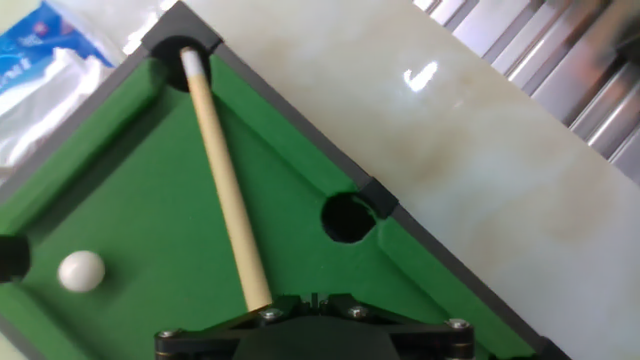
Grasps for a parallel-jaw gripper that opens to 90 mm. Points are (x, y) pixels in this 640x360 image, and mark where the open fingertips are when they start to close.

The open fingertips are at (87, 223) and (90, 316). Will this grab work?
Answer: Yes

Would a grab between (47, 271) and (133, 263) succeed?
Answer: Yes

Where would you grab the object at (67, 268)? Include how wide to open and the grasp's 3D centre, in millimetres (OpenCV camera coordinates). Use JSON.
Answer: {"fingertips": [[81, 234], [99, 305]], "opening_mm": 47, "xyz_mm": [-150, 61, 293]}

